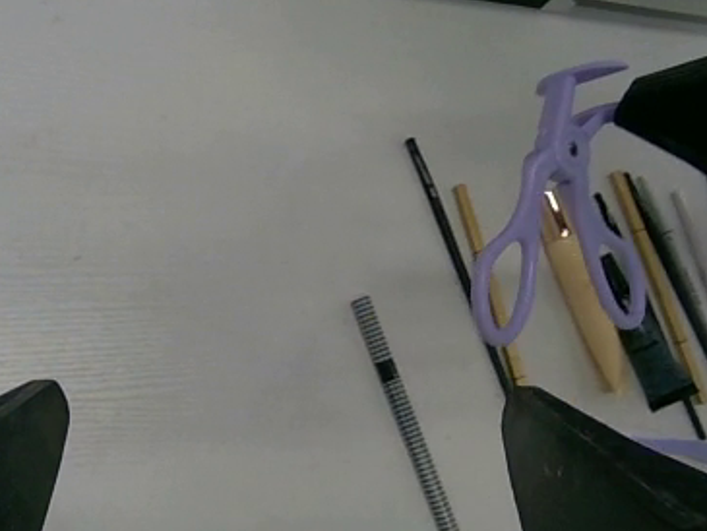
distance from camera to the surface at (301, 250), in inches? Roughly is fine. Roughly 15 inches
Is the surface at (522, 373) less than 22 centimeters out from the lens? No
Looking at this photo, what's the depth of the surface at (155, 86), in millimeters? Roughly 383 millimeters
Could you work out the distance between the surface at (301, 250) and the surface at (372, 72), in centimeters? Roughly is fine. Roughly 12 centimeters
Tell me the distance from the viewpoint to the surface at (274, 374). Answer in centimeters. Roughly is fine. Roughly 37 centimeters
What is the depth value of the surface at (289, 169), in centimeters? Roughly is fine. Roughly 40 centimeters
